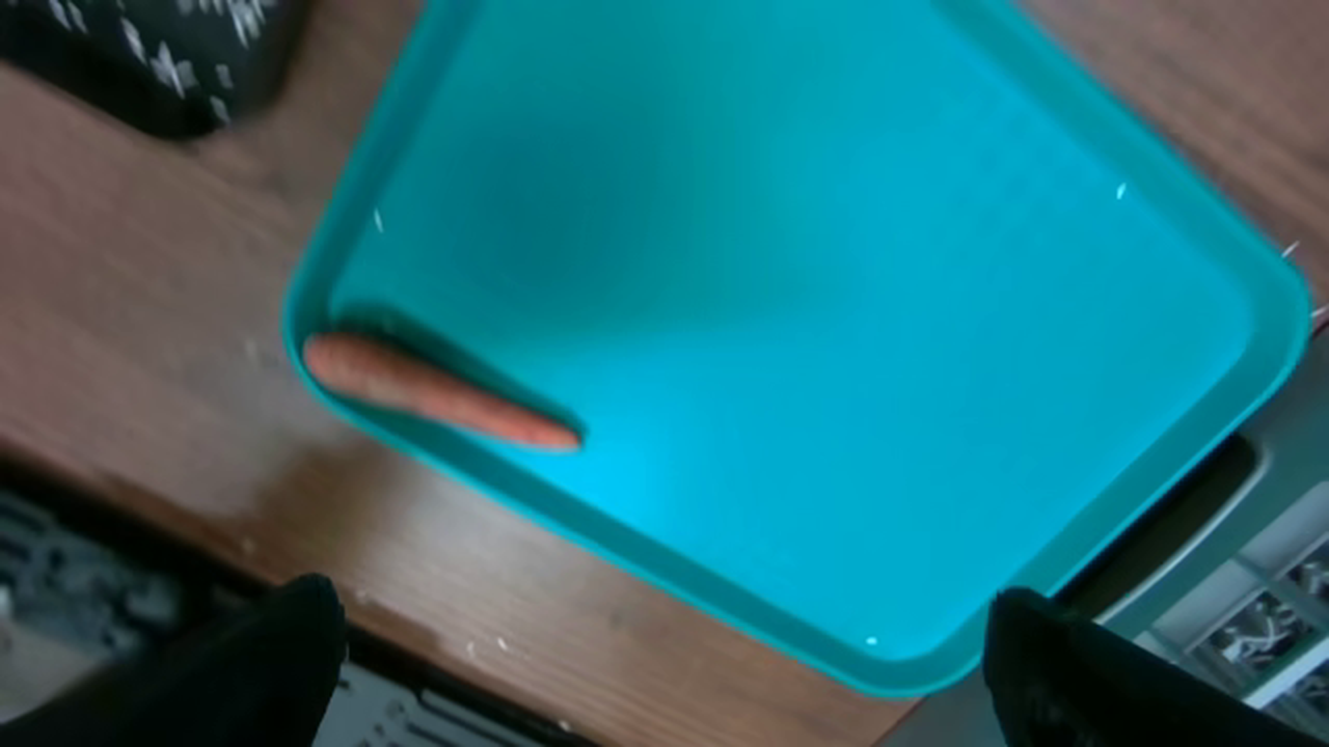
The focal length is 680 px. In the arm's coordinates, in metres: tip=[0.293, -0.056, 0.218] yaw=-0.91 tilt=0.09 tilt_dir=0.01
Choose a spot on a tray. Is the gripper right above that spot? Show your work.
Tray: at (796, 235)
Spot straight below the gripper: (637, 263)
Error right in the image ≈ 0.071 m
Error up in the image ≈ 0.013 m
Image right, in the arm's axes = (cos(yaw), sin(yaw)) = (cos(-0.91), sin(-0.91)) = (0.614, -0.790)
Image up, in the arm's axes = (-sin(yaw), cos(yaw)) = (0.790, 0.614)
Move = error right · image right + error up · image up = 0.071 · (0.614, -0.790) + 0.013 · (0.790, 0.614) = (0.054, -0.048) m
Target = tip + move = (0.293, -0.056) + (0.054, -0.048) = (0.347, -0.104) m
Length of the move = √(0.054² + (-0.048)²) = 0.072 m
Lined up (within 0.02 m)? 0.072 ≥ 0.02, so no
